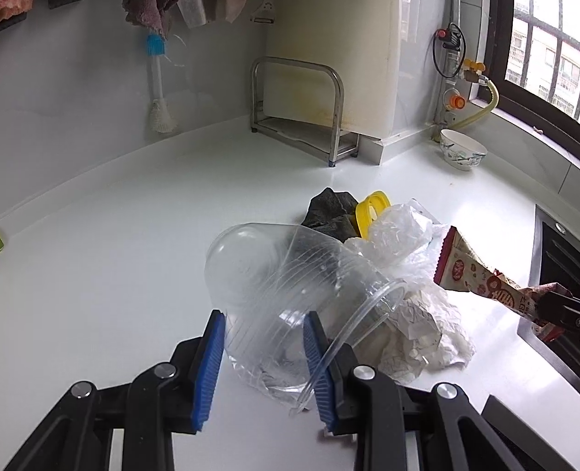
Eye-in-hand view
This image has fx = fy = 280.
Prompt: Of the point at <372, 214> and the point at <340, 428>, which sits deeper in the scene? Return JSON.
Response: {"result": "point at <372, 214>"}

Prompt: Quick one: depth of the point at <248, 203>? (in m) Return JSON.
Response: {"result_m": 0.375}

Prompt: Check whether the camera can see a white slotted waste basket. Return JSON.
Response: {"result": false}

